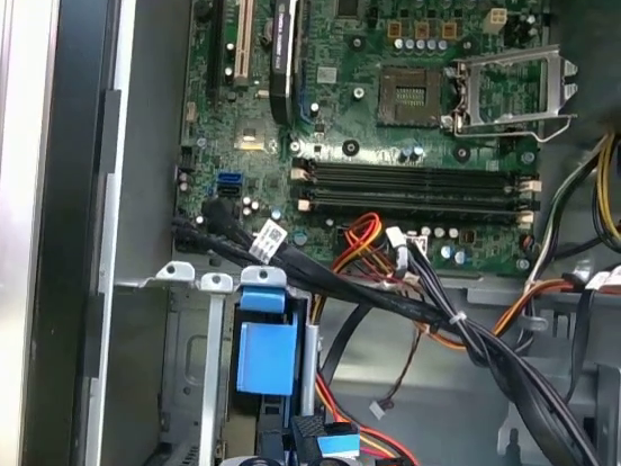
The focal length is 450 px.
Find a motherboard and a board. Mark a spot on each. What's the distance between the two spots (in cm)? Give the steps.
Motherboard: at (340, 105), depth ≈ 31.1 cm
Board: at (232, 135), depth ≈ 31.7 cm
Difference across the image ≈ 7.8 cm
Depth difference = 31.7 - 31.1 = 0.6 cm
Straight-line distance = √(difference across the image² + depth difference²) = √(7.8² + 0.6²) = 7.8 cm
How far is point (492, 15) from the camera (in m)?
0.292
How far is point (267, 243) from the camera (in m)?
0.240
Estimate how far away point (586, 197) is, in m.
0.301
